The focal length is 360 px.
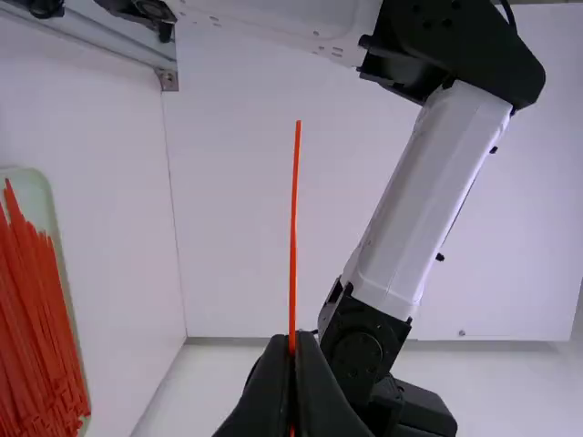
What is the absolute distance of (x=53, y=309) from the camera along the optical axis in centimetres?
43.6

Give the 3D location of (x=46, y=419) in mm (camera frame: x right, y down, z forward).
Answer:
(-293, 234, 421)

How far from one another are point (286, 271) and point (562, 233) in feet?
2.13

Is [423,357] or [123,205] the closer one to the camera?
[123,205]

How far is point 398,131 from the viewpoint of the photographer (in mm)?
778

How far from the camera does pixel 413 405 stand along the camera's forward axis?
28.9cm

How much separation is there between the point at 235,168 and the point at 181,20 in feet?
1.64

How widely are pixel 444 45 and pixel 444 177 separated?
3.62 inches

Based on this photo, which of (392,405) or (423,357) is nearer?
(392,405)

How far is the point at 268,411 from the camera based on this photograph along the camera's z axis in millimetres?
58

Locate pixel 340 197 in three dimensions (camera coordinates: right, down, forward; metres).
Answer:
(0.109, -0.059, 0.823)

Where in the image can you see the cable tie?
(293, 228)

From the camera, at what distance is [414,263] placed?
0.27 metres

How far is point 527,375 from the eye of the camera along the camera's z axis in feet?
2.73

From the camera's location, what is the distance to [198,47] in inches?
29.40

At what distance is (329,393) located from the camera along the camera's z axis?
0.204ft

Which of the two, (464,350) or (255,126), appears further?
(464,350)

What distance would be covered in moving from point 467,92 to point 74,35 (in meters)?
0.47
